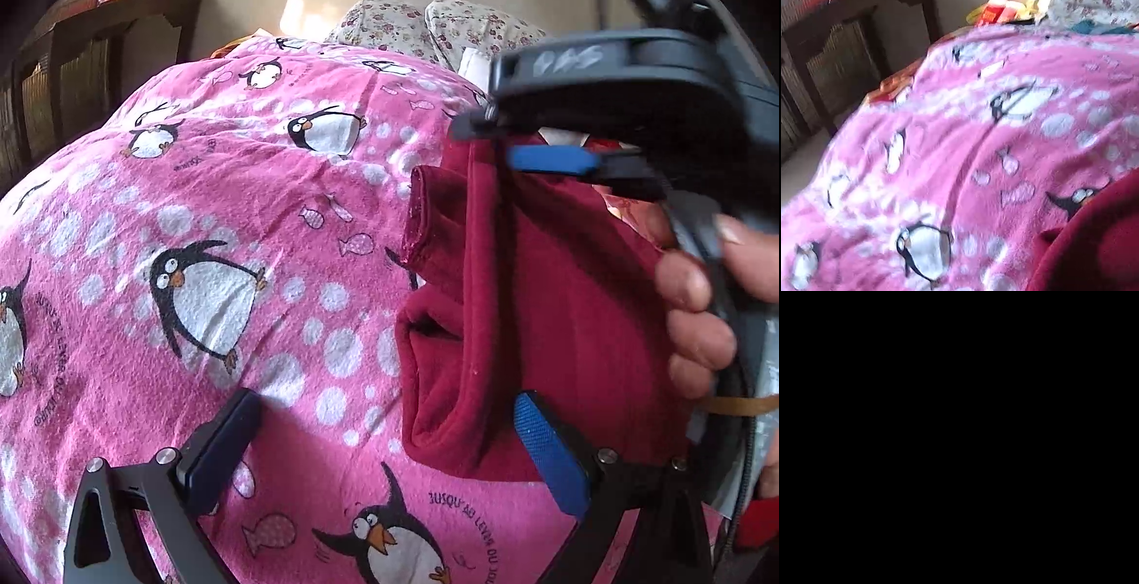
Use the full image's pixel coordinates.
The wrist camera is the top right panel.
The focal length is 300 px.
line length the point at (884, 147) to the pink blanket at (993, 134) = 127 mm.
line length the point at (880, 14) to the point at (902, 131) = 2036 mm.
line length the point at (868, 179) to the point at (1055, 255) = 224 mm.
line length the point at (806, 105) to the point at (937, 110) = 2041 mm.
viewer distance to the pink blanket at (993, 134) = 204 mm.
distant one of the point at (880, 14), the point at (937, 110) = The point at (880, 14).
camera-to-point at (884, 147) distance = 286 mm.
the point at (902, 131) observed depth = 271 mm.
